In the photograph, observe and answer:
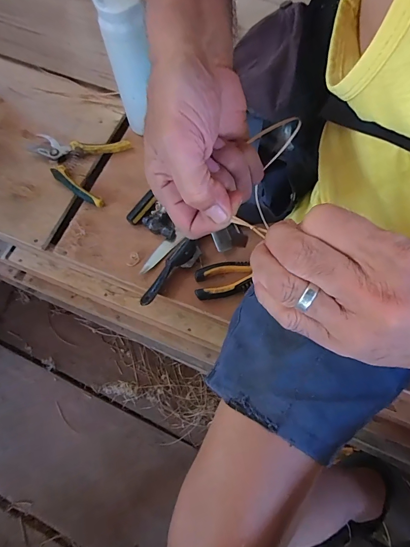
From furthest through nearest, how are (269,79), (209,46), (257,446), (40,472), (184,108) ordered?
1. (40,472)
2. (269,79)
3. (257,446)
4. (209,46)
5. (184,108)

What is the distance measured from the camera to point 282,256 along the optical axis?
7.04 inches

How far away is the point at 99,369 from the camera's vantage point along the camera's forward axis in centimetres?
76.4

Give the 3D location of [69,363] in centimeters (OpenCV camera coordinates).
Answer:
(-32.1, 21.3, 76.5)

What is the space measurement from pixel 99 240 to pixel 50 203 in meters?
0.122

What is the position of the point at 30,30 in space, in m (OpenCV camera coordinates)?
(-0.327, -0.455, 0.605)

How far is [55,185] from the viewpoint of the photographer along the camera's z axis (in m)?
0.572

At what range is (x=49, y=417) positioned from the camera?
71.0cm

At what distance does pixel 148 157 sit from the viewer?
22.2 centimetres

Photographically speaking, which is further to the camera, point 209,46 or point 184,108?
point 209,46

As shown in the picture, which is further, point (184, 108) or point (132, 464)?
point (132, 464)

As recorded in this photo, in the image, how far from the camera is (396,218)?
23.9 centimetres

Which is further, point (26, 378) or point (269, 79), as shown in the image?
point (26, 378)

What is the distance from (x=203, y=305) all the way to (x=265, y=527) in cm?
27.5

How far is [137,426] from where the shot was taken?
71.1 cm

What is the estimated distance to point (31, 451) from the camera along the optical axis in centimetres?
68.7

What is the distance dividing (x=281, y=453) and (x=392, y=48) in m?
0.327

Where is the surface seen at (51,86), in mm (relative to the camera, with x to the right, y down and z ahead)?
(-304, -371, 642)

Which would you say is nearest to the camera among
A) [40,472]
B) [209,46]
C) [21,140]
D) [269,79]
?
[209,46]

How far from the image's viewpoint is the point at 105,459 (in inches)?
27.18

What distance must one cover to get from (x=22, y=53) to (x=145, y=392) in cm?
75.0

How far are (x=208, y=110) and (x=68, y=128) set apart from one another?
0.523 meters

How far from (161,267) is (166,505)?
19.50 inches
